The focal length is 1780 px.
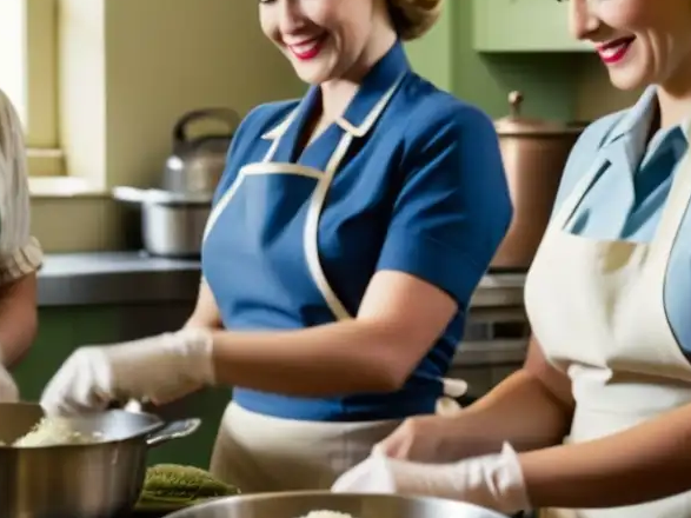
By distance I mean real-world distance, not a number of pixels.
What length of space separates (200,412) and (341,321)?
184cm

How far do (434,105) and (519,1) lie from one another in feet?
6.74

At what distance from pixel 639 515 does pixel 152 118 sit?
2.72m

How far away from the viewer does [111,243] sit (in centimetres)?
432

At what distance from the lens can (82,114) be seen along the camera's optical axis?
436 cm

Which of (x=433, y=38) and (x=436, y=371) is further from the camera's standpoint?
(x=433, y=38)

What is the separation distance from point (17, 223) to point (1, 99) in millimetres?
189

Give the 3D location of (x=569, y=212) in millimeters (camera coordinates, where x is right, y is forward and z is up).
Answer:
(247, 1956, 51)

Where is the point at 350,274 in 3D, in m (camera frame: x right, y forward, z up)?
(0.01, 2.14, -0.02)

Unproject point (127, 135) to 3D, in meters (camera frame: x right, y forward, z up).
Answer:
(-0.53, 4.33, 0.30)

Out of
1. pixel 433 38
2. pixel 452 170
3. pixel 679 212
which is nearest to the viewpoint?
pixel 679 212

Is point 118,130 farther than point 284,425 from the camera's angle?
Yes

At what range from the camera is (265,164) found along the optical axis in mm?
2260

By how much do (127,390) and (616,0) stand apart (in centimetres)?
65

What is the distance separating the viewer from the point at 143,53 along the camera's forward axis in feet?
14.2

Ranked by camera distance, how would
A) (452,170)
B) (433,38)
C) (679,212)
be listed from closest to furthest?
(679,212) → (452,170) → (433,38)

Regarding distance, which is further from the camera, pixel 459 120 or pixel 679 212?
pixel 459 120

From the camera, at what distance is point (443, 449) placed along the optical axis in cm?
184

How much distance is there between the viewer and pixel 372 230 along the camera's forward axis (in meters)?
2.13

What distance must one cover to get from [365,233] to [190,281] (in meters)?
1.81

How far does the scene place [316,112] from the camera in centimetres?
231

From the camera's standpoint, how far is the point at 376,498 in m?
1.51

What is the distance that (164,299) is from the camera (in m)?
3.89
